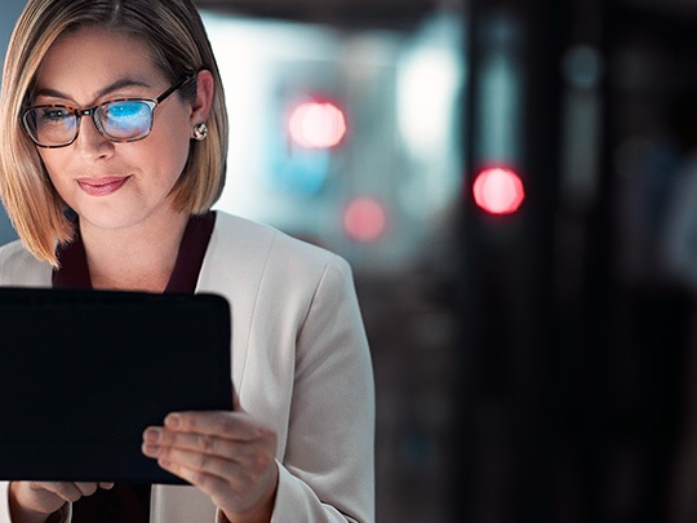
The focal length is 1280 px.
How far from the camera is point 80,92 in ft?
2.55

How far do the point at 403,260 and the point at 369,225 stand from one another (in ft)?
0.58

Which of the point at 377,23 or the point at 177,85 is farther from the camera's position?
the point at 377,23

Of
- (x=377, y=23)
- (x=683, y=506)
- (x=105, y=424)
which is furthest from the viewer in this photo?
(x=683, y=506)

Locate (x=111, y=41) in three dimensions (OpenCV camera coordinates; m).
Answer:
(-0.15, -0.14, 0.78)

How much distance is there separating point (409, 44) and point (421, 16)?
11 centimetres

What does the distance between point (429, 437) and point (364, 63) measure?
55.7 inches

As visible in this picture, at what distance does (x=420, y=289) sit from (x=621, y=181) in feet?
3.96

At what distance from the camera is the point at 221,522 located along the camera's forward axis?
791 mm

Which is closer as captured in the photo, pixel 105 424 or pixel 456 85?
pixel 105 424

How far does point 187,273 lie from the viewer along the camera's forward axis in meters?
0.82

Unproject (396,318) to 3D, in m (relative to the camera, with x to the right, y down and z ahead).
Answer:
(0.17, 0.20, 4.59)

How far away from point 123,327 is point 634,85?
5229 mm

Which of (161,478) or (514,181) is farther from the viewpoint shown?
(514,181)

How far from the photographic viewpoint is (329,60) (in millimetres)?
4285

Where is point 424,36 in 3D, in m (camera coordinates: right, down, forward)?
(0.27, -0.79, 4.50)

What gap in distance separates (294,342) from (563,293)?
13.8ft

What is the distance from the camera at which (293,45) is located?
13.2 ft

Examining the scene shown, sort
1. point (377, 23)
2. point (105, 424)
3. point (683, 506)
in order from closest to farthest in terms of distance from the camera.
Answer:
point (105, 424) < point (377, 23) < point (683, 506)

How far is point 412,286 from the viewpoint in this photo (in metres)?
4.63

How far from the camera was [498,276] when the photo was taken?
4.74 m

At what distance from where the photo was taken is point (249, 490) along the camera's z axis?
0.76 metres

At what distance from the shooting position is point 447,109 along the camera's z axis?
4.56 meters
